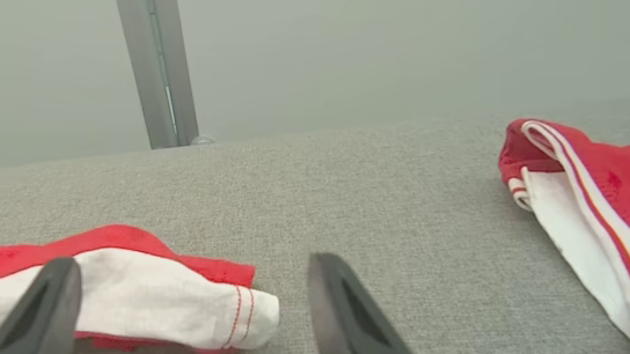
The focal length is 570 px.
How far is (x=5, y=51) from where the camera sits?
705mm

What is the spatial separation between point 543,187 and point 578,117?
171mm

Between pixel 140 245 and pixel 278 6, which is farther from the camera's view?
pixel 278 6

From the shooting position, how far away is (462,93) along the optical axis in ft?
2.60

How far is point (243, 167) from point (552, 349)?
0.23 m

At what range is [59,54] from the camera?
716 millimetres

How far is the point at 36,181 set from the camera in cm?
42.0

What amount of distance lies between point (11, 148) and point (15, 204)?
449 mm

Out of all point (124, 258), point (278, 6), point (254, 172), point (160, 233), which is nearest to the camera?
point (124, 258)

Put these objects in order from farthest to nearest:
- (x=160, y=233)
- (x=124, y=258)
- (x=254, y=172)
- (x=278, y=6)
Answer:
(x=278, y=6) → (x=254, y=172) → (x=160, y=233) → (x=124, y=258)

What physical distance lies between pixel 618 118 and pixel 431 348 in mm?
288

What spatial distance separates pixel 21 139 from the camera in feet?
2.50

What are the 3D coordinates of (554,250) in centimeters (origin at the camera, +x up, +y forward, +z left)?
(-3.7, 30.8, -11.3)

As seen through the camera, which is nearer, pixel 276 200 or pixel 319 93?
pixel 276 200

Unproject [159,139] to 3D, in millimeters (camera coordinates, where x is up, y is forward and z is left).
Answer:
(54, 785, 213)

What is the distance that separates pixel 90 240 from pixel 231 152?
0.722 ft

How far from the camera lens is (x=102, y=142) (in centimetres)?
77.4

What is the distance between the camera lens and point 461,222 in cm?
33.3

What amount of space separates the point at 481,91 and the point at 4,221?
614mm

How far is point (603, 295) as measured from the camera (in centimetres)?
27.5

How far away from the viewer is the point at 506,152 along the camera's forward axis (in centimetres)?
35.8

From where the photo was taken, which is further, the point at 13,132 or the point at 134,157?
the point at 13,132

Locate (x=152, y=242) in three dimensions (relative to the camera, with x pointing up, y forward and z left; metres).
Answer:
(-0.029, 0.248, 0.071)
